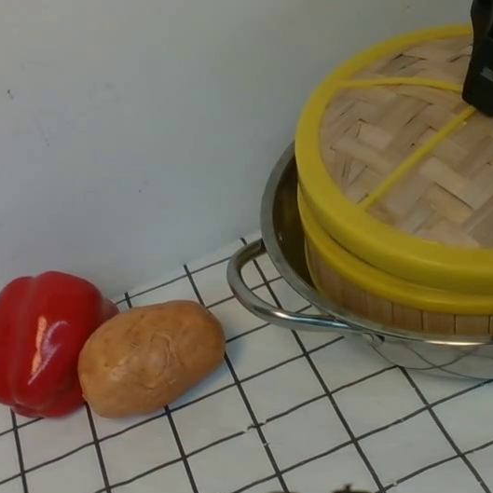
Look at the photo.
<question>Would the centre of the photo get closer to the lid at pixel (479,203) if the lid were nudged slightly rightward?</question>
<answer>no</answer>
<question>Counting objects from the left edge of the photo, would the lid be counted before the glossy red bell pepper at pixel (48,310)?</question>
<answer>no</answer>
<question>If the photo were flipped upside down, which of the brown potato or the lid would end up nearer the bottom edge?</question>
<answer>the lid</answer>
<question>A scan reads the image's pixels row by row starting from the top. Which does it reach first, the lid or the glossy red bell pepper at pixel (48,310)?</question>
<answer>the lid</answer>
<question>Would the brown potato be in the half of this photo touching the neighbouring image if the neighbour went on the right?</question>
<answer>no</answer>
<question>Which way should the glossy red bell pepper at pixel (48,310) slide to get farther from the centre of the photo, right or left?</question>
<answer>left</answer>
